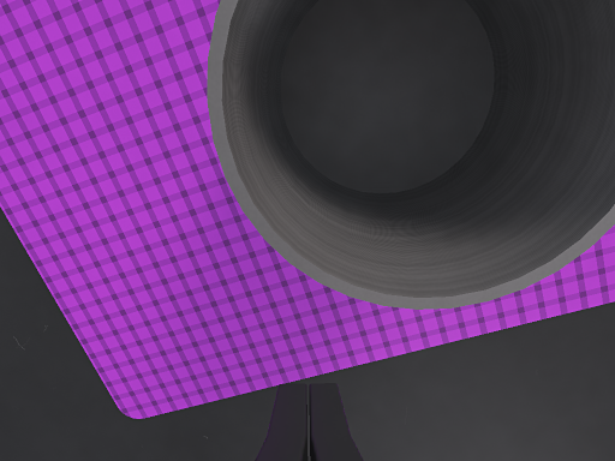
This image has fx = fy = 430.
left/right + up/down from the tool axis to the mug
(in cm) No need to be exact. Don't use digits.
right by five centimetres, up by five centimetres
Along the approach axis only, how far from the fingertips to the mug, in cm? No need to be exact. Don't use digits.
nine centimetres
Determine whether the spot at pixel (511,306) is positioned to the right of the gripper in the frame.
yes
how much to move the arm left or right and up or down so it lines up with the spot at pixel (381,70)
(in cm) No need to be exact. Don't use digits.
right by three centimetres, up by eight centimetres
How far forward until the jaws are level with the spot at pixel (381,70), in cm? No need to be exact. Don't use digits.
ten centimetres
